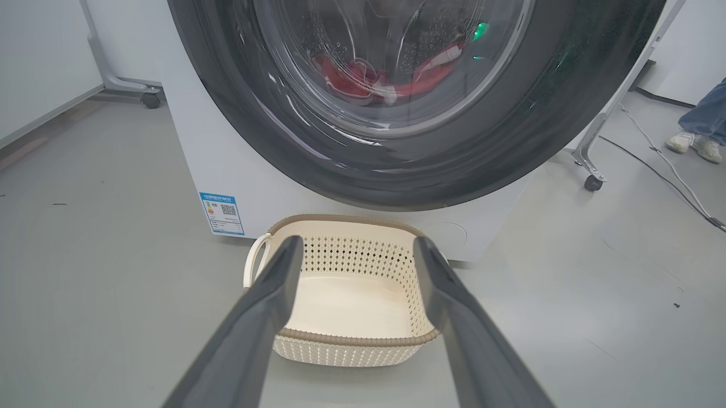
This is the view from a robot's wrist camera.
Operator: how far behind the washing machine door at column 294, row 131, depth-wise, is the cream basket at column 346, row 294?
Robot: It's 5.4 in deeper.
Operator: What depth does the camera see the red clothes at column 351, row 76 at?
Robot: Around 15.1 in.
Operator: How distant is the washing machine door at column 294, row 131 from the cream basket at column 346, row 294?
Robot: My estimate is 11.4 in.
